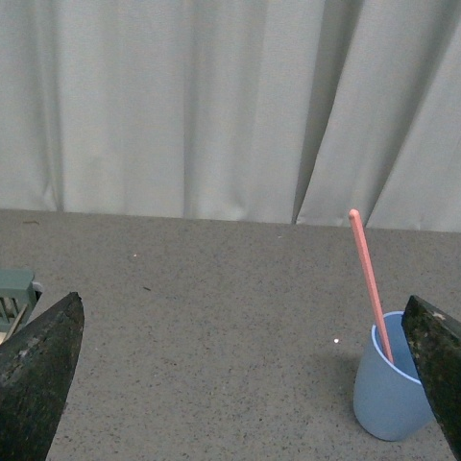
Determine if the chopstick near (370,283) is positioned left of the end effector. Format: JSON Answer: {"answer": false}
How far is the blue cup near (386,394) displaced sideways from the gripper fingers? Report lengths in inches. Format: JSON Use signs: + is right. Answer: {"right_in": 5.6}
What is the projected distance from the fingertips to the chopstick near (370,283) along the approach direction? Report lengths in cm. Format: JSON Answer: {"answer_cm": 15.5}
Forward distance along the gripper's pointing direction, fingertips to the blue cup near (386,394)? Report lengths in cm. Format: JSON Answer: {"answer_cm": 12.9}
